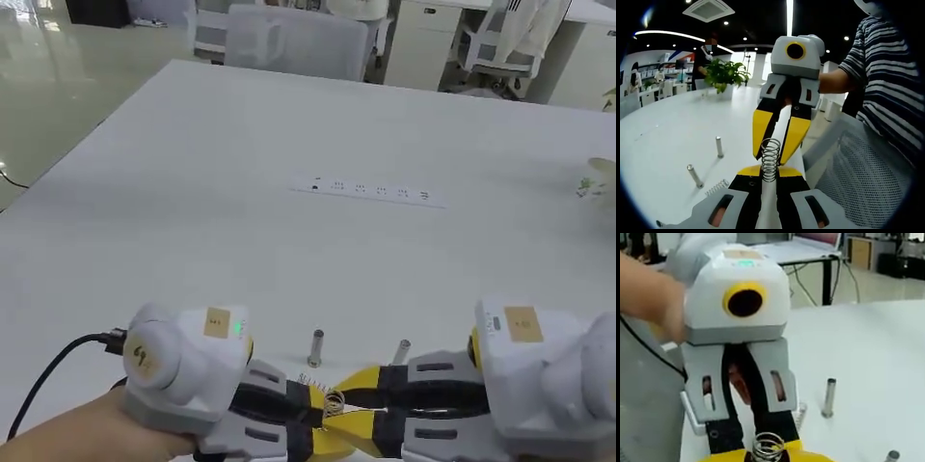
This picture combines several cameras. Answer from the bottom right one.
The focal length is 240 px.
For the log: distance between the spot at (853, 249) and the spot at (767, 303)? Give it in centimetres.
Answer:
531.8 centimetres
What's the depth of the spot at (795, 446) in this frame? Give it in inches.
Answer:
5.7 inches
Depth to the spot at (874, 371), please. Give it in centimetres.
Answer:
38.9 centimetres
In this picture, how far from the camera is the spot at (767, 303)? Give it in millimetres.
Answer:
145 millimetres
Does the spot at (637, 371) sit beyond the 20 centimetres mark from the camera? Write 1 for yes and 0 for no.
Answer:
1
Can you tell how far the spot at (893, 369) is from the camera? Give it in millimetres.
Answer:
389 millimetres
